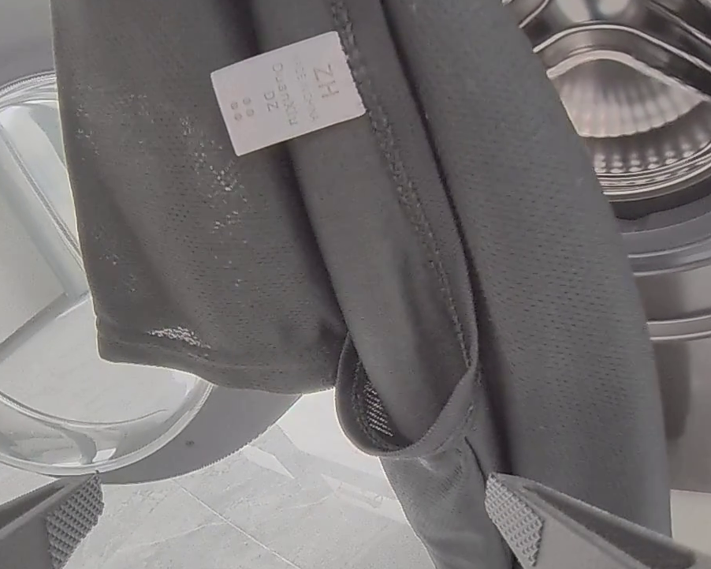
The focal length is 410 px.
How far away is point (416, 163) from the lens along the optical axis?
0.098 m

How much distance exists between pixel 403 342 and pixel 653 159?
52.3 cm

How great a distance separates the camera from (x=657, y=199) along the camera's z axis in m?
0.289

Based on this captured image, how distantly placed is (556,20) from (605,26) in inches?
2.28

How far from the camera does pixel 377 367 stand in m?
0.121

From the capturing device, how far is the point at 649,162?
1.491ft

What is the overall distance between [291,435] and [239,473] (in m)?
0.117

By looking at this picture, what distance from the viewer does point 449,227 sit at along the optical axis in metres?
0.104

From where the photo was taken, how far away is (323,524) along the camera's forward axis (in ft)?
1.750

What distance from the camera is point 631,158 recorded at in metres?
0.465

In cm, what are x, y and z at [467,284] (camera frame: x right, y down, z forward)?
(2.9, 0.0, 10.8)

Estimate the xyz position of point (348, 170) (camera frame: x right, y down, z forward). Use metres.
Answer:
(-0.001, -0.028, 0.098)

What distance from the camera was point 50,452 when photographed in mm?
247

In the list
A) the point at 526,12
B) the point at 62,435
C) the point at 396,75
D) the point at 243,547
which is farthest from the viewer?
the point at 243,547

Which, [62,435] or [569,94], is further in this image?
[569,94]

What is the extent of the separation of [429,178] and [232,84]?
5.3 cm

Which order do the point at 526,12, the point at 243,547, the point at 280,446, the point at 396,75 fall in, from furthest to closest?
1. the point at 280,446
2. the point at 243,547
3. the point at 526,12
4. the point at 396,75

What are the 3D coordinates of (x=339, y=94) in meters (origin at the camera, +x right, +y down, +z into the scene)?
(-0.003, -0.044, 0.091)

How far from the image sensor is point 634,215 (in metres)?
0.298

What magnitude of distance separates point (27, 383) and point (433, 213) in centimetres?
37.7

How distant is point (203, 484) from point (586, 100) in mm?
852

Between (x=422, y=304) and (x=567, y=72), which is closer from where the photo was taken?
(x=422, y=304)
